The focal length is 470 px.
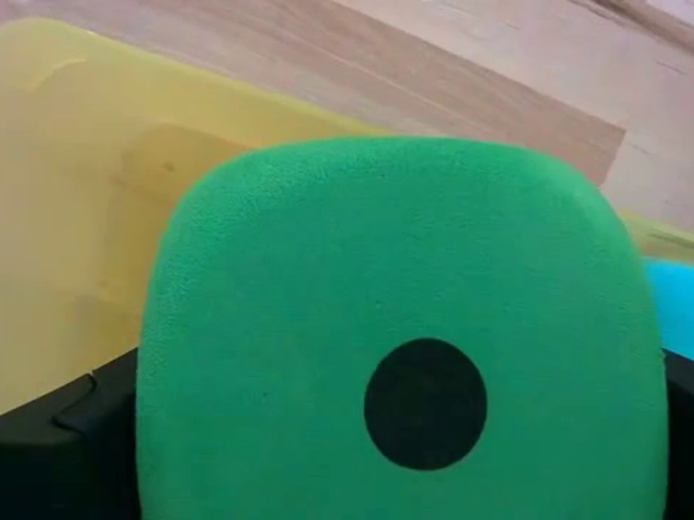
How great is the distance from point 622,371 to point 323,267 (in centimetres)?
4.3

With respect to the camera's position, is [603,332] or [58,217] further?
[58,217]

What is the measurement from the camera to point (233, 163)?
67 mm

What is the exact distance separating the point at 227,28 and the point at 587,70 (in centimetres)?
13.2

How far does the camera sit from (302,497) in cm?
6.2

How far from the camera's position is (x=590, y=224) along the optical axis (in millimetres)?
64

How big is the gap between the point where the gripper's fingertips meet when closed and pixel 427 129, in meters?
0.094

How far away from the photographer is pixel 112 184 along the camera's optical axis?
173 millimetres

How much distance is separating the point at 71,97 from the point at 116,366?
13.5 cm

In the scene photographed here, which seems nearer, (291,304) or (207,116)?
(291,304)

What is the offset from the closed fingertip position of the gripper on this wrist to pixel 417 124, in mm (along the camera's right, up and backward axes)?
(14, 68, -65)

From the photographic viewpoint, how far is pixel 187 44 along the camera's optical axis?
0.555ft

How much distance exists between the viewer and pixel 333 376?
0.063m

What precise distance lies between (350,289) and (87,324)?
0.507 feet

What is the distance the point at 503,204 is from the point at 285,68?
132 millimetres

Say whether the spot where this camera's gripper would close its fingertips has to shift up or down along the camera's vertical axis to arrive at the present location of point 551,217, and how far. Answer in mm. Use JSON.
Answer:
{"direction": "up", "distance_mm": 24}

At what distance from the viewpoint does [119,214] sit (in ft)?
0.572

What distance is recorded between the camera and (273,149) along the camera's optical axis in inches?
2.62

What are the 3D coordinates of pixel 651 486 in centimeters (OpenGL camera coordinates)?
(4.2, -3.2, -6.5)

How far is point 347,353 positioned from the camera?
0.063m

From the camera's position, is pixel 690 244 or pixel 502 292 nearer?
pixel 502 292

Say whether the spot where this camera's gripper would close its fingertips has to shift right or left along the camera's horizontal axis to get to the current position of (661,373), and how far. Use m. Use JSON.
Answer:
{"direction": "right", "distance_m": 0.033}

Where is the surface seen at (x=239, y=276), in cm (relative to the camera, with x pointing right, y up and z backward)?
(-1.4, -0.2, -6.2)

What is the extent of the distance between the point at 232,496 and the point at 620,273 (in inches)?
2.37

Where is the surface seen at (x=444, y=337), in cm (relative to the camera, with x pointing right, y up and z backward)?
(1.3, -1.0, -6.3)
